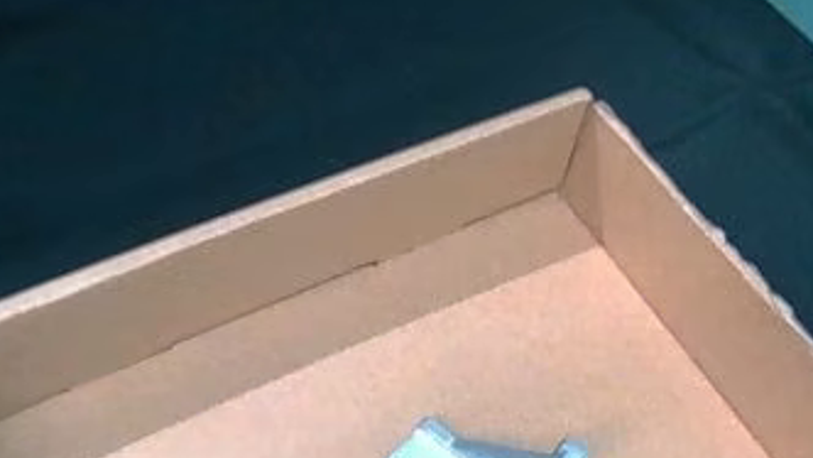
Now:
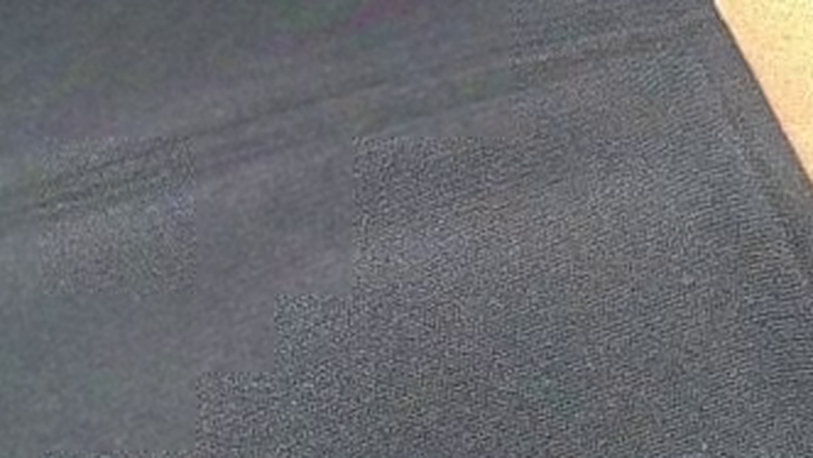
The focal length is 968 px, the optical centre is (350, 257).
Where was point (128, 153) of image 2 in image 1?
out of view
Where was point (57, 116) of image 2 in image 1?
out of view
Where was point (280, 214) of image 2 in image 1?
out of view
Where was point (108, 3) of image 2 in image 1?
out of view
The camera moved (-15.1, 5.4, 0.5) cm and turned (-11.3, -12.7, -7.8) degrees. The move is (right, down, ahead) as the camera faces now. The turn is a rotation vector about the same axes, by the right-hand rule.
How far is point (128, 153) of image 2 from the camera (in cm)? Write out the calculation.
Match in image 1: out of view, so can't triangulate
Estimated depth ≈ 24.8 cm
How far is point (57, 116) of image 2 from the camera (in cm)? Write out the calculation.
Match in image 1: out of view, so can't triangulate
Estimated depth ≈ 25.4 cm
